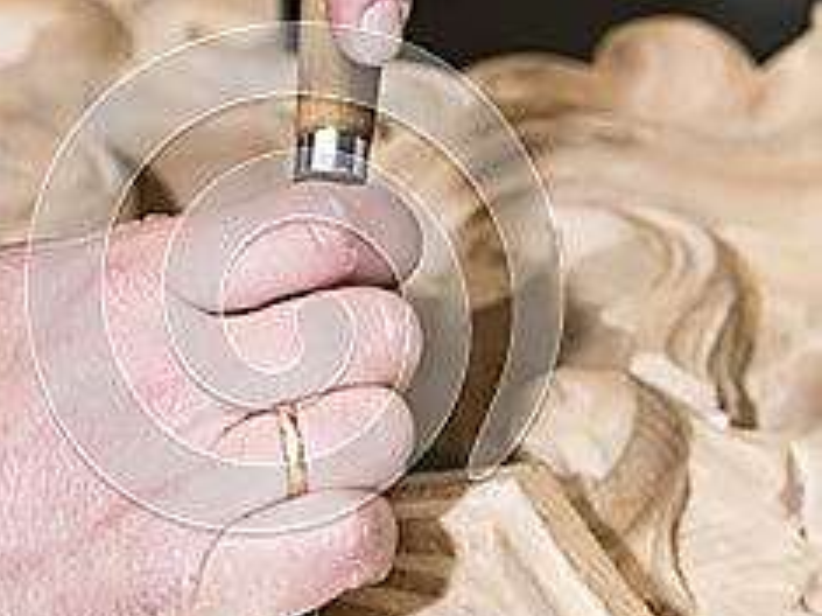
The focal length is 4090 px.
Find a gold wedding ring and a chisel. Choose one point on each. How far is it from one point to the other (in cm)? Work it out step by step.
Gold wedding ring: at (292, 449), depth ≈ 85.5 cm
Chisel: at (323, 120), depth ≈ 88.1 cm
Difference in the image plane ≈ 7.0 cm
Depth difference = 88.1 - 85.5 = 2.6 cm
Straight-line distance = √(difference in the image plane² + depth difference²) = √(7.0² + 2.6²) = 7.5 cm
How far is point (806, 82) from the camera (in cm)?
113.4
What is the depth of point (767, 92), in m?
1.14
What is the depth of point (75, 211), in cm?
103.1
